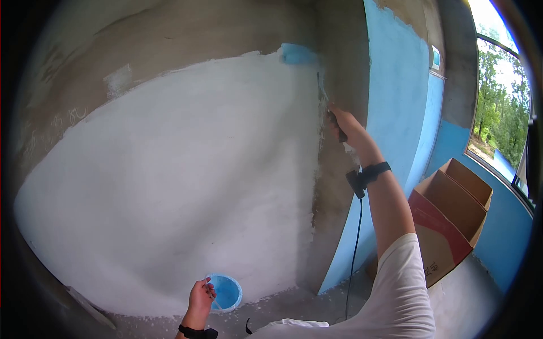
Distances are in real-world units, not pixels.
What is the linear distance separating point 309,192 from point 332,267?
0.552m

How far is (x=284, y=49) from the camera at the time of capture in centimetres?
43.2

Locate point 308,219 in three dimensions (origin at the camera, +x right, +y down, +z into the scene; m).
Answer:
(0.175, 0.302, 0.856)

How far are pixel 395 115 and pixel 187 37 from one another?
2.134 ft

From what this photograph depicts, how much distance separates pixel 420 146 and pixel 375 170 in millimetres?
1459

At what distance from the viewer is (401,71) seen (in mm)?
374

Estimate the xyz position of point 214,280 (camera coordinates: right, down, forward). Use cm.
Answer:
(-25.4, 50.9, 58.3)

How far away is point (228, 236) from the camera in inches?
27.67

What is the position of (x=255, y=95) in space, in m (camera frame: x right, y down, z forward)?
(-0.052, -0.186, 0.473)

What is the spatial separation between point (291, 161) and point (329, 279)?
0.979 metres

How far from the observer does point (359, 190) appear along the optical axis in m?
0.374

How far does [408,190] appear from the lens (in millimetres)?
1518

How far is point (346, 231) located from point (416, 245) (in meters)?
0.467

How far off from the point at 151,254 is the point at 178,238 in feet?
0.692

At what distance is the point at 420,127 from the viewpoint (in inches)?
22.45

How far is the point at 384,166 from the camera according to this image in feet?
1.067

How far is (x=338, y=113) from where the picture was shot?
1.320 feet

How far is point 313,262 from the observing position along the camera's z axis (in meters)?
1.001
